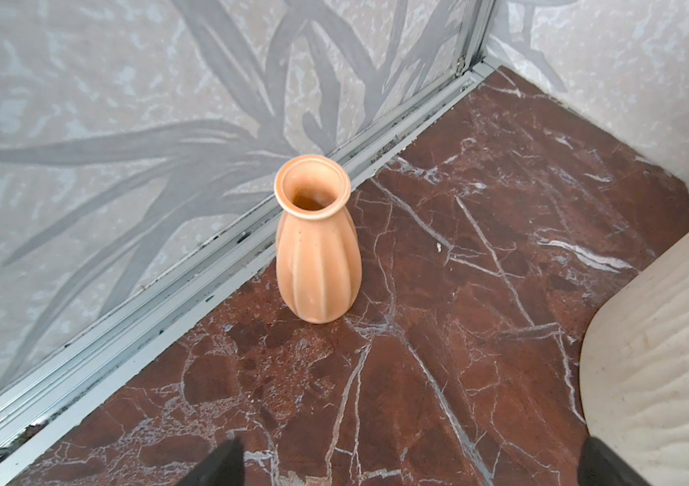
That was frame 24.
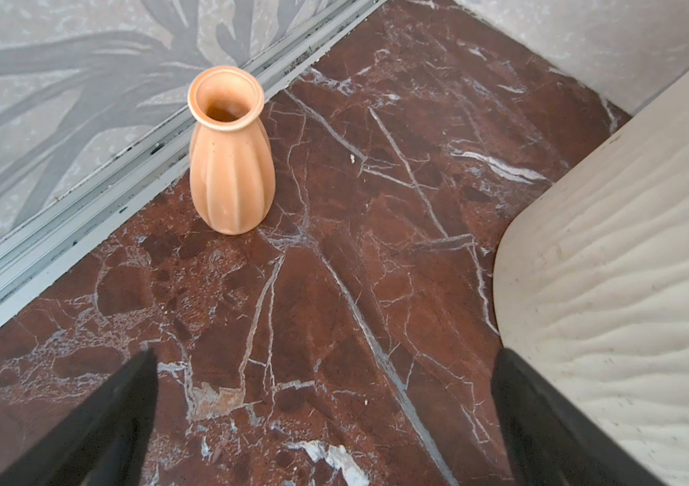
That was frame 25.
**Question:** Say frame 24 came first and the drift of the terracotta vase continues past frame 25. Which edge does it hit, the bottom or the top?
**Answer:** the top

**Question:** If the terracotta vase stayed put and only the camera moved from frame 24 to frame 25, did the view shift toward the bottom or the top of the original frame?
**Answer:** the bottom

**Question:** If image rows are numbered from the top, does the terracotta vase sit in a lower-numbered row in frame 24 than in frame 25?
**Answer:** no

